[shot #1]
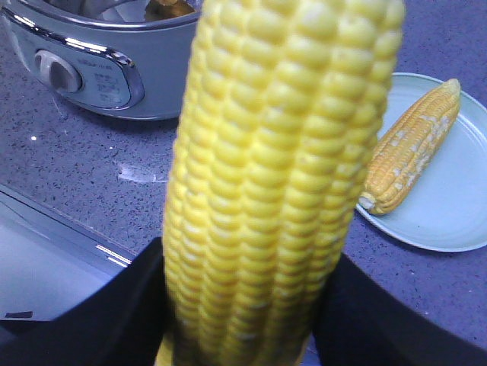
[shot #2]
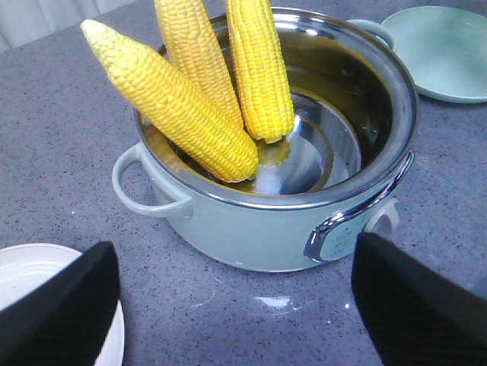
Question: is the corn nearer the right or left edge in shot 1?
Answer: Right

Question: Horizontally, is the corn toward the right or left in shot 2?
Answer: Left

